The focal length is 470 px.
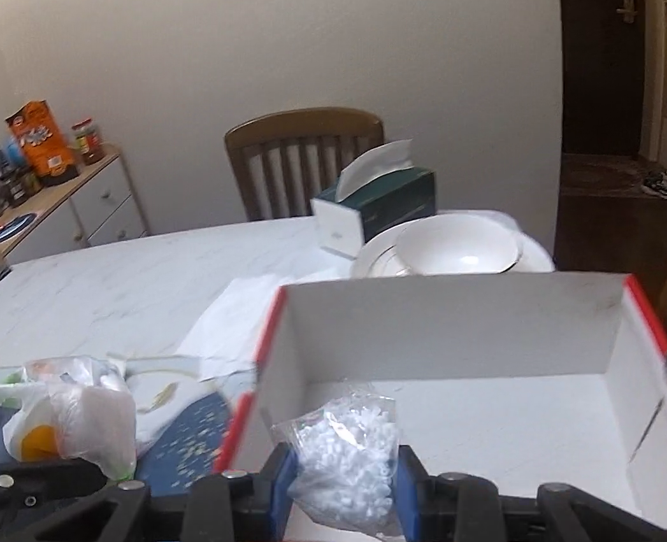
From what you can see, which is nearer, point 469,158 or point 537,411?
point 537,411

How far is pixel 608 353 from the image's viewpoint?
35.1cm

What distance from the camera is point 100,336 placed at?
0.546 metres

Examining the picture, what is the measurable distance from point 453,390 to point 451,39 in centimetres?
101.7

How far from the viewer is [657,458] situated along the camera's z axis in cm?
23.9

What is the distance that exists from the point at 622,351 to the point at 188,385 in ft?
1.304

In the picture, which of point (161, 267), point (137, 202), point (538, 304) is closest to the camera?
point (538, 304)

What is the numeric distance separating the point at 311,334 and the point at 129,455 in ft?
0.723

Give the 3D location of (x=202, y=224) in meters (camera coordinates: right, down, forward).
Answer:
(-0.411, -0.154, 1.463)

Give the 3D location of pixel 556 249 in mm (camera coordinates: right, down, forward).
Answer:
(955, -116, 1892)

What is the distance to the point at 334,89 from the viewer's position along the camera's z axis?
1.201m

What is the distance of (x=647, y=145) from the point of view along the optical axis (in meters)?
2.472

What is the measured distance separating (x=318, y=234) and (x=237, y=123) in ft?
2.483

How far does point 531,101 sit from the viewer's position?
114.8 cm

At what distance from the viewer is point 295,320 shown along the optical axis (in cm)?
38.3

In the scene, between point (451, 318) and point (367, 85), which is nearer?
point (451, 318)

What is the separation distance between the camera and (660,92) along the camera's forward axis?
7.254ft
